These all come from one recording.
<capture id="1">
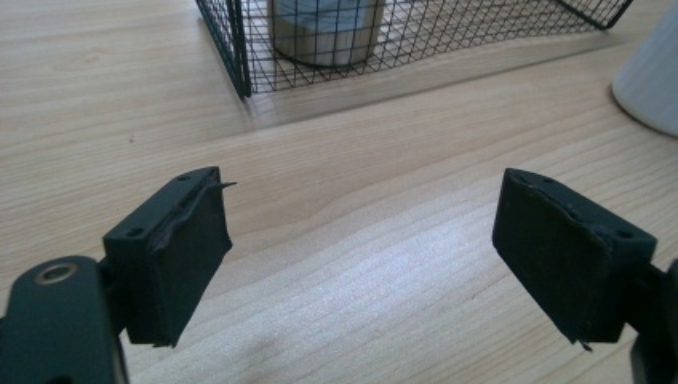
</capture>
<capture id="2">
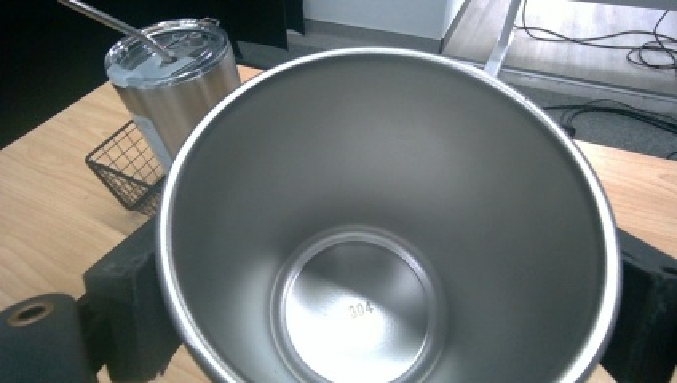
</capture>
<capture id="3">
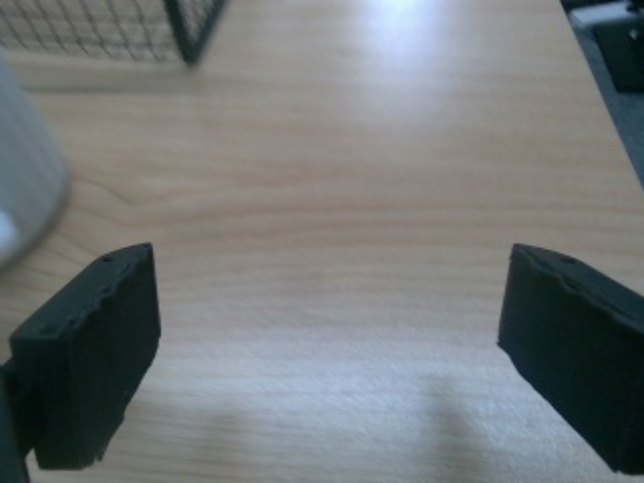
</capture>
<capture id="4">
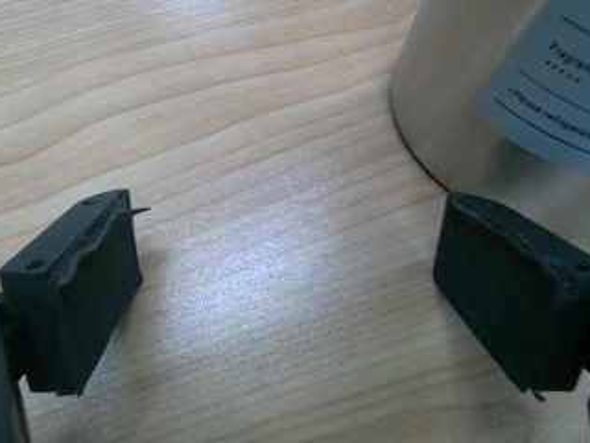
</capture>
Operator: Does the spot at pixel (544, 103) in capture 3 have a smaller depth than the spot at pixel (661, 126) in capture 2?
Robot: Yes.
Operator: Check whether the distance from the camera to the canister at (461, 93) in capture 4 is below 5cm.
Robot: No.
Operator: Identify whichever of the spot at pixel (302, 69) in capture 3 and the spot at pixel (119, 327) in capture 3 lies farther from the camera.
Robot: spot at pixel (302, 69) in capture 3
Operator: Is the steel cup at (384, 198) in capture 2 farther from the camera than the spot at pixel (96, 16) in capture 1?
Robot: No.
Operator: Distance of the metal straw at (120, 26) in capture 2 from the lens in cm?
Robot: 22.4
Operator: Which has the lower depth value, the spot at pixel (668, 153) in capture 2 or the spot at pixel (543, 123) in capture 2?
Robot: spot at pixel (543, 123) in capture 2
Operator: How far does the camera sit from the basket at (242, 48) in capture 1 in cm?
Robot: 19.3
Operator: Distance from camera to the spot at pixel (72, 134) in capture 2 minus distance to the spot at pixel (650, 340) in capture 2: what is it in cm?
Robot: 39.9
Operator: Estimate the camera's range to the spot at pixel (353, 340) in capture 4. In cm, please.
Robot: 9.9
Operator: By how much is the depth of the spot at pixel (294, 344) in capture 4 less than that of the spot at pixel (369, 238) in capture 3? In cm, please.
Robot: 6.2
